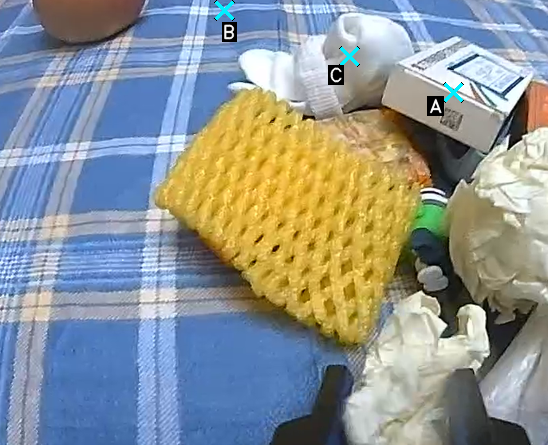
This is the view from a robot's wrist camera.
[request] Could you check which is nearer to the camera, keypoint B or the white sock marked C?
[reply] The white sock marked C.
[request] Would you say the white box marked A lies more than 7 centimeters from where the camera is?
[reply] Yes.
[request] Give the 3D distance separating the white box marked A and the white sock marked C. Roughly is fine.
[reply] 5 centimeters.
